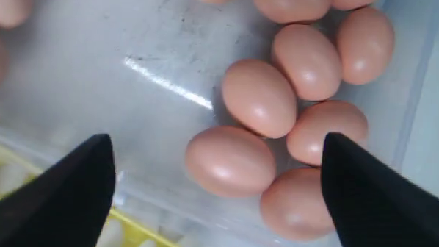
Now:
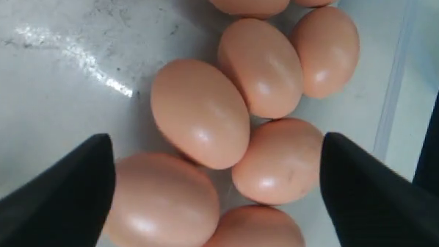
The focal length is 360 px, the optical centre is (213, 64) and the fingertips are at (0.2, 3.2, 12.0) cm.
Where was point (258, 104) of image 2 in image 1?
[303, 89]
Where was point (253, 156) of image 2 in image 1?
[302, 129]
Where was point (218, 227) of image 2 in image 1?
[275, 179]
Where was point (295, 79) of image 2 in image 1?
[333, 68]
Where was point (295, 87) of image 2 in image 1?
[334, 75]
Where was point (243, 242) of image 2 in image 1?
[294, 189]
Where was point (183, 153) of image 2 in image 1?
[247, 126]
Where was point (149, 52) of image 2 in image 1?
[220, 57]
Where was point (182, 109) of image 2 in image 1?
[243, 94]
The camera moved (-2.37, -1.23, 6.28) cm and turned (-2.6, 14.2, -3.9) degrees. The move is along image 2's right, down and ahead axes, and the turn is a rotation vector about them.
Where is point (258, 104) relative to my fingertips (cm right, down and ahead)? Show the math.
Match in image 1: (303, 89)
Lens distortion: small
Corrected for the turn = (303, 89) rotated by (2.6, -14.2, 3.9) degrees = (211, 75)
Disparity in x = 211 − 258 = -47 px
Pixels from centre = 211 − 213 = -2 px
Depth = (focal length × move right − pixels from centre × move ahead) ÷ disparity = (360 × (-2.37) − (-2) × 6.28) ÷ (-47) = (-853.2 − (-12.56)) ÷ (-47) = -840.64 ÷ (-47) = 17.9 cm
Right of the camera = (x − centre x) × depth ÷ focal length = (258 − 213) × 17.9 ÷ 360 = 2.2 cm
Down from the camera = (y − centre y) × depth ÷ focal length = (104 − 64) × 17.9 ÷ 360 = 2.0 cm
Offset = (right, down, depth) − fingertips = (2.2, 2.0, 17.9) − (0.2, 3.2, 12.0) = (2.0, -1.2, 5.9) cm
Would closing now pinch that exact spot? no
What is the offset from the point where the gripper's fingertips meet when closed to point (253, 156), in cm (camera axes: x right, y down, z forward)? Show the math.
Match in image 1: (302, 129)
Lens distortion: small
Corrected for the turn = (302, 129) rotated by (2.6, -14.2, 3.9) degrees = (207, 113)
Disparity in x = 207 − 253 = -46 px
Pixels from centre = 207 − 213 = -6 px
Depth = (focal length × move right − pixels from centre × move ahead) ÷ disparity = (360 × (-2.37) − (-6) × 6.28) ÷ (-46) = (-853.2 − (-37.68)) ÷ (-46) = -815.52 ÷ (-46) = 17.7 cm
Right of the camera = (x − centre x) × depth ÷ focal length = (253 − 213) × 17.7 ÷ 360 = 2.0 cm
Down from the camera = (y − centre y) × depth ÷ focal length = (156 − 64) × 17.7 ÷ 360 = 4.5 cm
Offset = (right, down, depth) − fingertips = (2.0, 4.5, 17.7) − (0.2, 3.2, 12.0) = (1.8, 1.3, 5.7) cm
Would closing now pinch that exact spot? no
